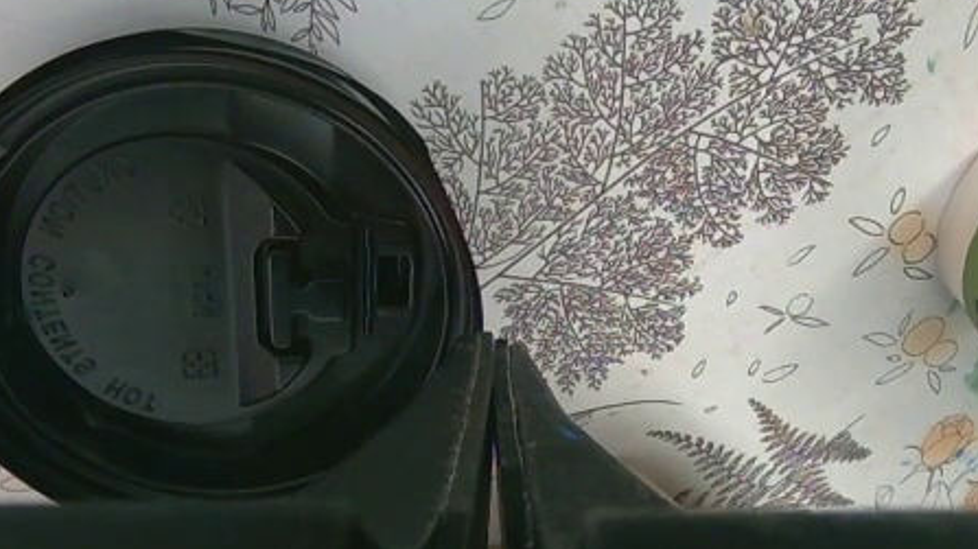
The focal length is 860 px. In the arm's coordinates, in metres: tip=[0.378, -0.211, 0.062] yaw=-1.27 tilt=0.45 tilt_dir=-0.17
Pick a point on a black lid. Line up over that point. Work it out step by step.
Black lid: at (195, 270)
Going straight down, the gripper lands at: (478, 315)
Gap right in the image ≈ -0.050 m
Gap up in the image ≈ 0.010 m
Image right, in the arm's axes = (cos(yaw), sin(yaw)) = (cos(-1.27), sin(-1.27)) = (0.296, -0.955)
Image up, in the arm's axes = (-sin(yaw), cos(yaw)) = (0.955, 0.296)
Move = gap right · image right + gap up · image up = -0.050 · (0.296, -0.955) + 0.010 · (0.955, 0.296) = (-0.005, 0.051) m
Goal = tip + move = (0.378, -0.211) + (-0.005, 0.051) = (0.373, -0.160) m
Distance to move = √((-0.005)² + 0.051²) = 0.051 m
Lined up to begin with (within 0.02 m)? 0.051 ≥ 0.02, so no
